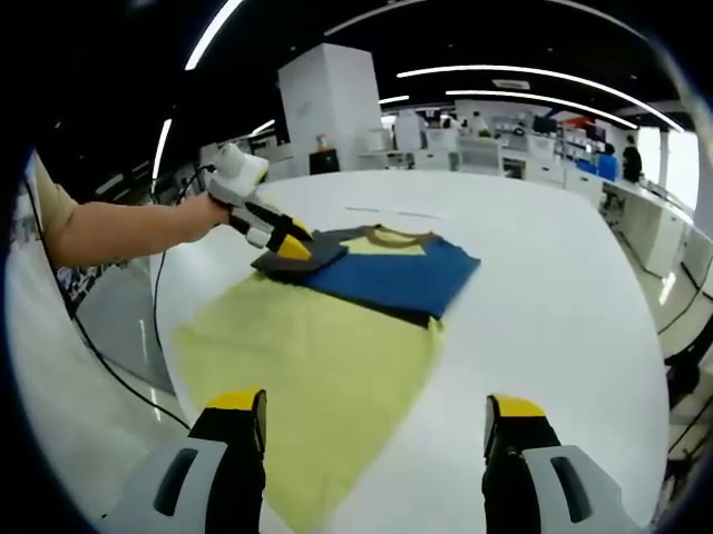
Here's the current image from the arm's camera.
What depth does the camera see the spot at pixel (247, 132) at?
That's 159 inches.
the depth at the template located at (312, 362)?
That's 9 inches.
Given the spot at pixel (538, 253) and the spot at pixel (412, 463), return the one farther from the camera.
The spot at pixel (538, 253) is the farther one.
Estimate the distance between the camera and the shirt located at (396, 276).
Depth: 13 inches.
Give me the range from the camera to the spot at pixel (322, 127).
That's 105 inches.
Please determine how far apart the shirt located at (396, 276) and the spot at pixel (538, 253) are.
About 10 inches.
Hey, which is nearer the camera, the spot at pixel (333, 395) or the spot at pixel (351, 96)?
That's the spot at pixel (333, 395).
